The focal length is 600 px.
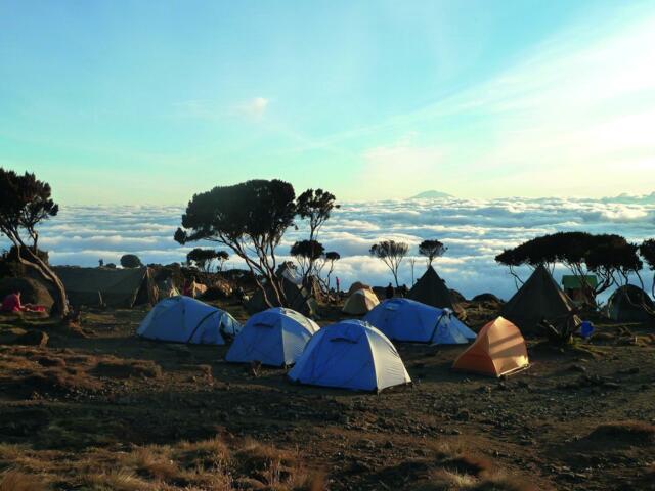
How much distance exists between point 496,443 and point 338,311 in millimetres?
26766

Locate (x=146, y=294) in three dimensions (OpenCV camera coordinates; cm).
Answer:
(-1183, 318, 3934)

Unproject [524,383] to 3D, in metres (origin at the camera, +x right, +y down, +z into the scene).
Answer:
(5.29, 3.70, 16.14)

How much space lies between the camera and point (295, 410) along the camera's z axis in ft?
39.5

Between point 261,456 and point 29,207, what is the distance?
22.5 meters

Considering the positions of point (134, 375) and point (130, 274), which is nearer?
point (134, 375)

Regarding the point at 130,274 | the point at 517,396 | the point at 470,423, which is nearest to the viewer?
the point at 470,423

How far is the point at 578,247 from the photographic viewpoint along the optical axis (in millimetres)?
35844

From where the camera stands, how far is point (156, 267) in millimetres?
56750

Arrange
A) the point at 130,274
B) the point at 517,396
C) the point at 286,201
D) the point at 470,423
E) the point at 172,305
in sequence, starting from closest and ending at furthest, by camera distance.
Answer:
1. the point at 470,423
2. the point at 517,396
3. the point at 172,305
4. the point at 286,201
5. the point at 130,274

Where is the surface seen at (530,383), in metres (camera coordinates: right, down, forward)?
(5.53, 3.75, 16.36)

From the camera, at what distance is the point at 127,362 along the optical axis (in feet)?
52.1

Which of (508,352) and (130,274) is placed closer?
(508,352)

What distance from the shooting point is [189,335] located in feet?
72.4

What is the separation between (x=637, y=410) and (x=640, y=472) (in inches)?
186

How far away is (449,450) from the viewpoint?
948 centimetres

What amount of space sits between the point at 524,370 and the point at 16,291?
29.0m

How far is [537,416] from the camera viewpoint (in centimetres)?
1269

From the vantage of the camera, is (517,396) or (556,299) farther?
(556,299)

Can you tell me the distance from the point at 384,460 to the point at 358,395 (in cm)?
490

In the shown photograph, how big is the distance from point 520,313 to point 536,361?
24.6ft

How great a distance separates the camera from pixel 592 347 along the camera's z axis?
22.1 meters

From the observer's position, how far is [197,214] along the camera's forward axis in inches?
1200
